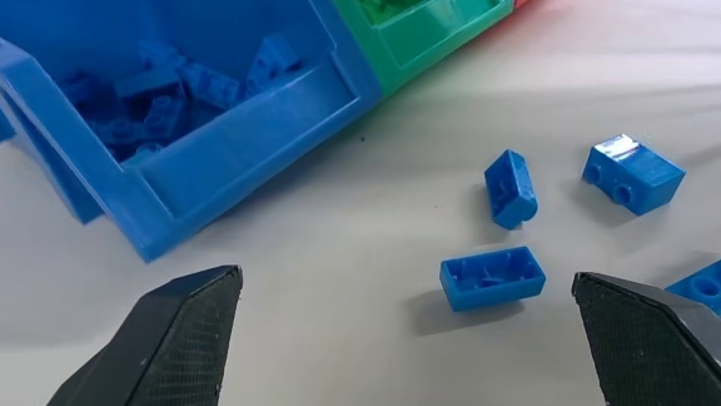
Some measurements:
Query: If this photo were cut into a left photo and a right photo, which one, left or right, would the small blue brick @ (501, 277) mostly be missing from?
Result: left
Query: For someone facing the lens head-on, which arm, right or left, would have to reach across their body to touch the small blue brick @ (501, 277)?
Result: right
